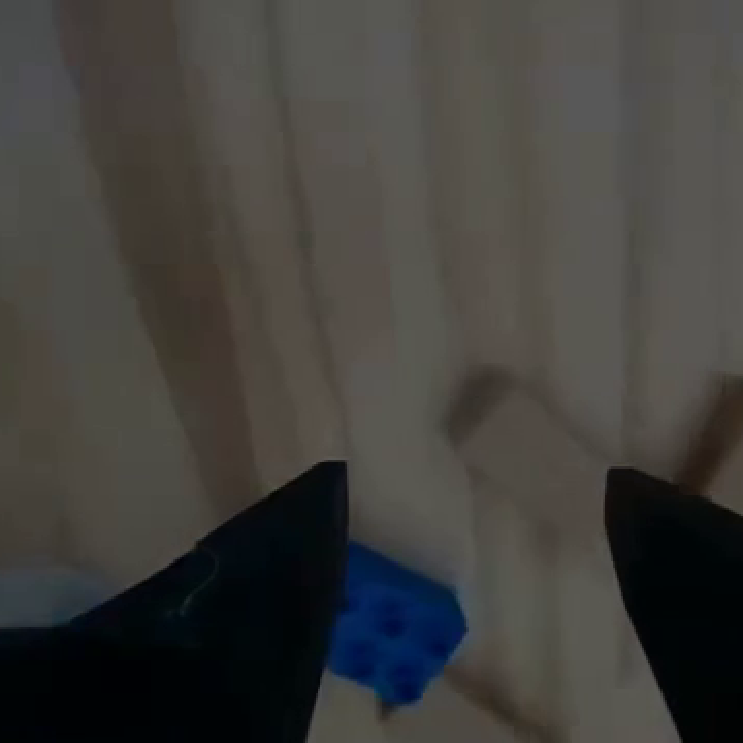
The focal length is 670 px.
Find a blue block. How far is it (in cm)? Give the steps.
Position in the image: (399, 630)
Edge pixels: (360, 682), (413, 575)
Span in pixels = √((413 - 360)² + (682 - 575)²) = 119 px
Actual span ≈ 3.5 cm
Distance from the camera = focal length × actual span / span in pixels = 670 × 3.5 / 119 = 19.7 cm
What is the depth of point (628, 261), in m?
0.200
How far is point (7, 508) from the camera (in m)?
0.189
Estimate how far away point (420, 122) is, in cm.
18.0
